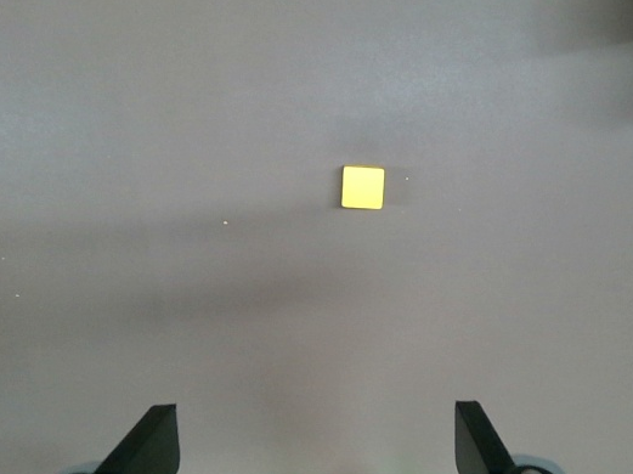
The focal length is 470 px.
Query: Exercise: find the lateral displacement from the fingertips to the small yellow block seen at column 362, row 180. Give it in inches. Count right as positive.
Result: +1.3
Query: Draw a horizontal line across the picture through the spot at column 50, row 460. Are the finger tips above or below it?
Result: above
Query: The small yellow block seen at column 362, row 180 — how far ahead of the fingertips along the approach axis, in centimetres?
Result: 41.7
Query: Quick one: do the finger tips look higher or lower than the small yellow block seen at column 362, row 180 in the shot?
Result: lower
